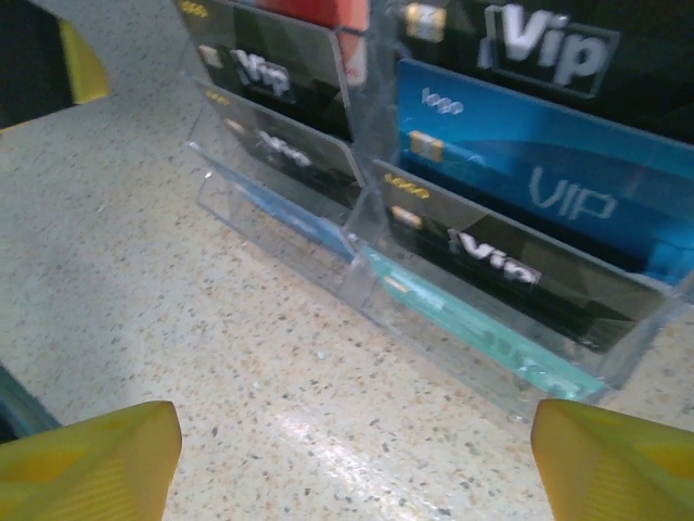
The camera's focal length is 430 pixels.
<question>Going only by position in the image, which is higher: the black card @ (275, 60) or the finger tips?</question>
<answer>In the image, the black card @ (275, 60) appears higher than the finger tips.</answer>
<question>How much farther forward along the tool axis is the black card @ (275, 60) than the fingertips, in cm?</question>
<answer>9 cm from the fingertips.</answer>
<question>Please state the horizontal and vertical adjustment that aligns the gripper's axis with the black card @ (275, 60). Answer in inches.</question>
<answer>The gripper should go 1 in left and 3 in up.</answer>
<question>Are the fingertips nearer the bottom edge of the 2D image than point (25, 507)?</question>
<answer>No.</answer>
